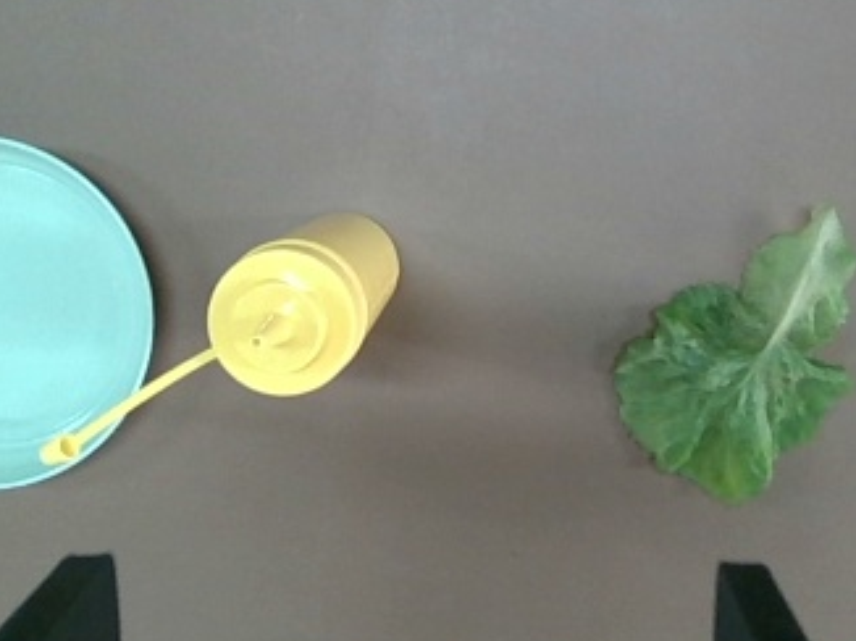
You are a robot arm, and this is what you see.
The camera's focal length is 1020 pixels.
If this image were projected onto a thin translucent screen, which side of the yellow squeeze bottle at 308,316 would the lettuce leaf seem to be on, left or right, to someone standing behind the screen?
left
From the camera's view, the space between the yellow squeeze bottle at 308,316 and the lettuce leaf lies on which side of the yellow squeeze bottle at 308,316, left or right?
right
